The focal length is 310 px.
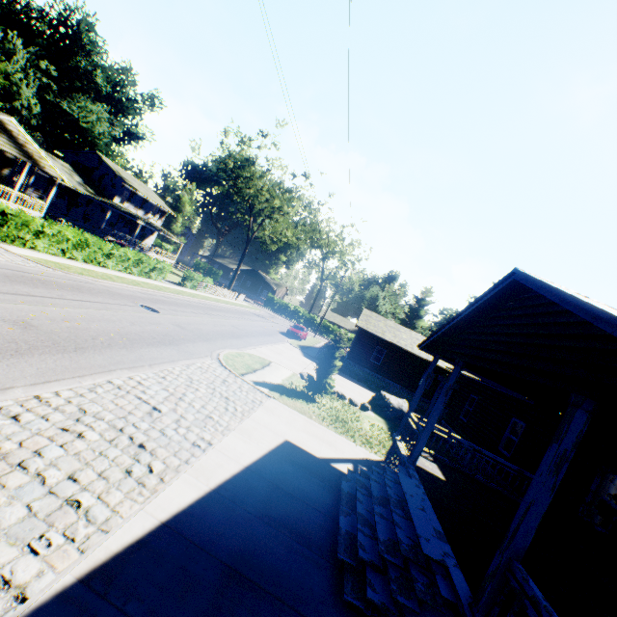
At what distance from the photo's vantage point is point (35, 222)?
54.2 ft

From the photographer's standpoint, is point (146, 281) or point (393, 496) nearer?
point (393, 496)

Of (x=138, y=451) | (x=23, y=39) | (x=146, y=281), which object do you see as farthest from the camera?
(x=23, y=39)

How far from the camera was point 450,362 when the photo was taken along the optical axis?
39.6 ft

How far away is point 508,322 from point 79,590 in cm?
874

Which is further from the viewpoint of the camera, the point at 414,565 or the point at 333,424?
the point at 333,424

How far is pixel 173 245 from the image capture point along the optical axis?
76062 mm

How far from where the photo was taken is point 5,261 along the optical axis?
1308cm

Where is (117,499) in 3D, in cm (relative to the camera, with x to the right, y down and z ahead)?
(-292, 292, 471)

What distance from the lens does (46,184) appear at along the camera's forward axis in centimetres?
3250

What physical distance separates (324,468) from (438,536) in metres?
3.59

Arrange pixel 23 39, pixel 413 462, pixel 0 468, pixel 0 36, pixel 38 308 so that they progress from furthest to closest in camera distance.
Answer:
pixel 23 39, pixel 0 36, pixel 38 308, pixel 413 462, pixel 0 468

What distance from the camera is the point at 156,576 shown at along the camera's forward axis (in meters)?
3.93

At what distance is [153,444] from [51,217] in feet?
106

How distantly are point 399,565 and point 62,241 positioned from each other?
22.1 m

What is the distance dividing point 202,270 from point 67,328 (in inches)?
2408

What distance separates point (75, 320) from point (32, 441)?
272 inches

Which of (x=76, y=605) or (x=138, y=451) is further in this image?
(x=138, y=451)

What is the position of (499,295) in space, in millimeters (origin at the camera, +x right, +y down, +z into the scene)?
(4795, -326, 7730)

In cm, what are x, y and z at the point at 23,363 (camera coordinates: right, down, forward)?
(-635, 123, 687)

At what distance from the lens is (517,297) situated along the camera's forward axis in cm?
750

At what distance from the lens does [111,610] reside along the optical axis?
11.1ft

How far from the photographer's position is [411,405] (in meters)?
11.7
